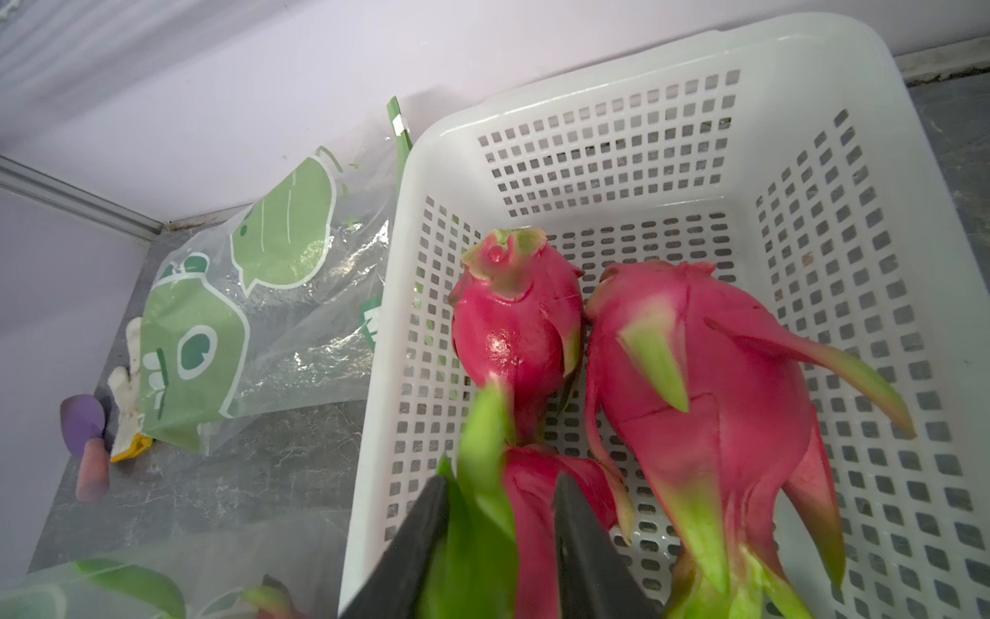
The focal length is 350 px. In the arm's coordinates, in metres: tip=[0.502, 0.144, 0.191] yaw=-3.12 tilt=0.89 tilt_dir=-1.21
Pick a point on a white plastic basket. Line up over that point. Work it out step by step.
White plastic basket: pixel (642, 58)
Where the gripper would land: (499, 498)
Error right in the picture ~ 0.061 m
Error up in the picture ~ 0.208 m
Picture right, in the arm's axes = (cos(yaw), sin(yaw)) = (cos(-3.12), sin(-3.12)) = (-1.000, -0.022)
Picture up, in the arm's axes = (-sin(yaw), cos(yaw)) = (0.022, -1.000)
Move = error right * picture right + error up * picture up = 0.061 * (-1.000, -0.022) + 0.208 * (0.022, -1.000) = (-0.056, -0.209) m
Target = tip + move = (0.502, 0.144) + (-0.056, -0.209) = (0.446, -0.065) m
Length of the move = sqrt((-0.056)**2 + (-0.209)**2) = 0.216 m
Lined up already (within 0.02 m)? 0.216 >= 0.02, so no
